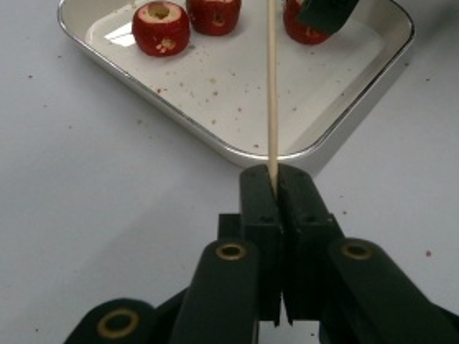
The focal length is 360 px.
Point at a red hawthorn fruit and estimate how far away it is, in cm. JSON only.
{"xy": [160, 20], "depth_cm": 17.3}
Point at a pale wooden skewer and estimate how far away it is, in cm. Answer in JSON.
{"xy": [273, 168], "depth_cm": 9.5}
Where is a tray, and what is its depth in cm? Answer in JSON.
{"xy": [203, 84], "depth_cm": 17.7}
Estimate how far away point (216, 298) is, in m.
0.058
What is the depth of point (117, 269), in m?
0.128
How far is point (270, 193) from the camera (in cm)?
8.8
